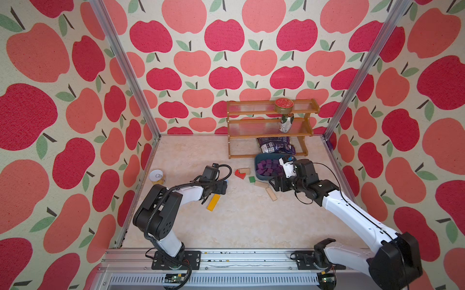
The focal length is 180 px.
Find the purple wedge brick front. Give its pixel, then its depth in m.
(260, 166), 1.040 m
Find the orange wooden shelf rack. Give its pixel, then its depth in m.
(254, 127), 1.218 m
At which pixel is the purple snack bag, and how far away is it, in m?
(268, 144), 1.083 m
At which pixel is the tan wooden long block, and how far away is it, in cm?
(271, 193), 94.8 cm
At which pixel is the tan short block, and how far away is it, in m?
(247, 170), 1.028 m
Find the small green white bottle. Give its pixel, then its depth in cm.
(285, 125), 98.4 cm
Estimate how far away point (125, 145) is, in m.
0.911
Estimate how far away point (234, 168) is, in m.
1.059
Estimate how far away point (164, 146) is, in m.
1.182
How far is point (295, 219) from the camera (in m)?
0.881
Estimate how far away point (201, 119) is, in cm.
117.3
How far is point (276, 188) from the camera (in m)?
0.748
